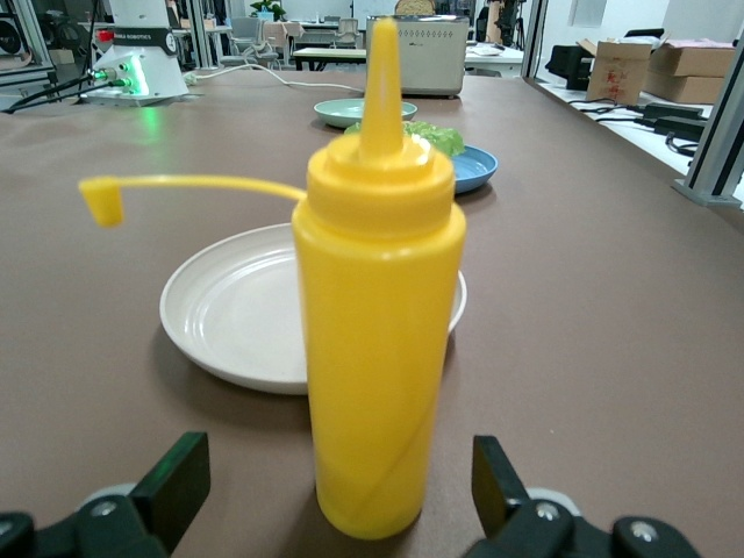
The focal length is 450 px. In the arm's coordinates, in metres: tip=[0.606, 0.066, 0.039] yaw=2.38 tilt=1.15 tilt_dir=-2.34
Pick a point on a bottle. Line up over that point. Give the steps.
Bottle: pixel (377, 301)
Where the gripper would land: (345, 444)
Gap right in the image: about 0.011 m
Gap up in the image: about -0.017 m, after correcting for the viewing angle (in raw pixels, the point is above the landing spot)
Image right, in the arm's axes = (cos(yaw), sin(yaw)) = (cos(2.38), sin(2.38)) = (-0.724, 0.690)
Image up, in the arm's axes = (-sin(yaw), cos(yaw)) = (-0.690, -0.724)
Move = gap right * image right + gap up * image up = 0.011 * (-0.724, 0.690) + (-0.017) * (-0.690, -0.724) = (0.004, 0.020) m
Goal = tip + move = (0.606, 0.066) + (0.004, 0.020) = (0.610, 0.086) m
Distance to move = sqrt(0.004^2 + 0.020^2) = 0.02040 m
Lined up before moving (within 0.02 m)? 0.02040 >= 0.02, so no
